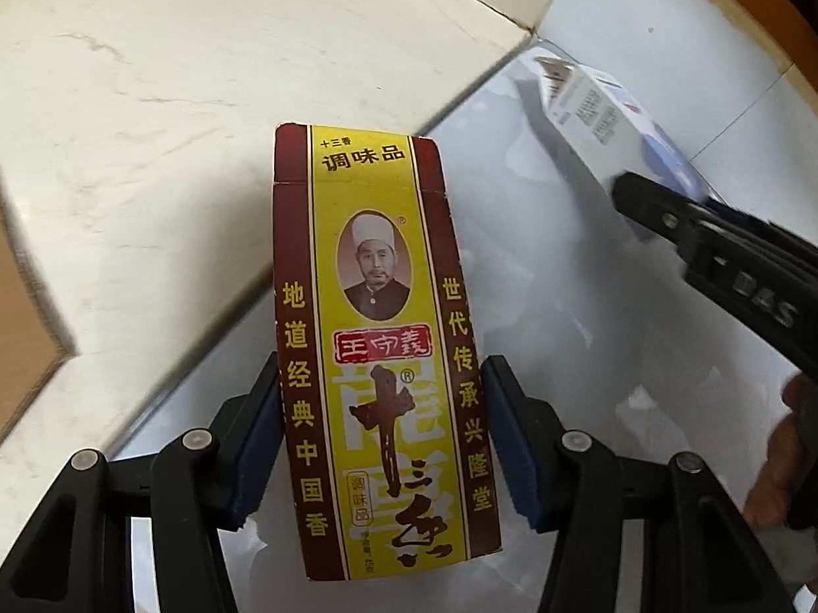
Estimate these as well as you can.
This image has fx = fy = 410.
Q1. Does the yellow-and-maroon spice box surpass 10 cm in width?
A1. No.

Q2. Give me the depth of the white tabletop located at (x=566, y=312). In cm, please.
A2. Approx. 16.1 cm.

